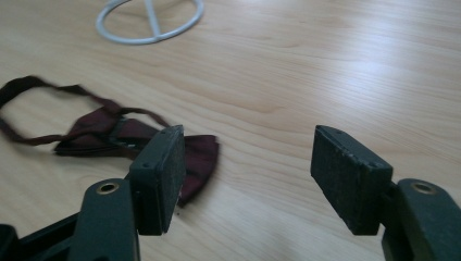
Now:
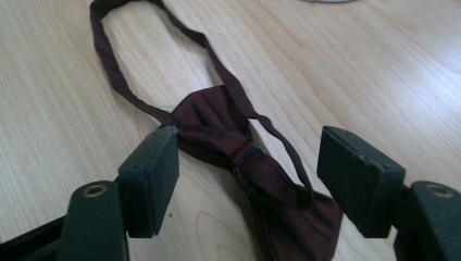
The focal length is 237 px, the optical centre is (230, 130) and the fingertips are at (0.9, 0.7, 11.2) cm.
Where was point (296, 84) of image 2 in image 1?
[161, 88]
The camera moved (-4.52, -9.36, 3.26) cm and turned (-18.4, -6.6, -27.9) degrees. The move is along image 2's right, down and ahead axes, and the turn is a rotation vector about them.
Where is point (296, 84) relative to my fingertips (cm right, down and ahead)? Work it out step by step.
In image 1: (161, 88)
Lens distortion: small
With the camera's turn undone = (161, 88) rotated by (18.4, 6.6, 27.9) degrees = (232, -19)
Shift in y = -19 - 84 = -103 px
Pixels from centre = -19 - 130 = -149 px
Depth = (focal length * move down - pixels from centre * move ahead) / shift = (237 * (-9.36) - (-149) * 3.26) / (-103) = (-2218.32 - (-485.74)) / (-103) = -1732.58 / (-103) = 16.8 cm
Right of the camera = (x - centre x) * depth / focal length = (296 - 230) * 16.8 / 237 = 4.7 cm
Down from the camera = (y - centre y) * depth / focal length = (84 - 130) * 16.8 / 237 = -3.3 cm
Offset = (right, down, depth) - fingertips = (4.7, -3.3, 16.8) - (0.9, 0.7, 11.2) = (3.8, -4.0, 5.6) cm
Would closing now pinch that exact spot? no
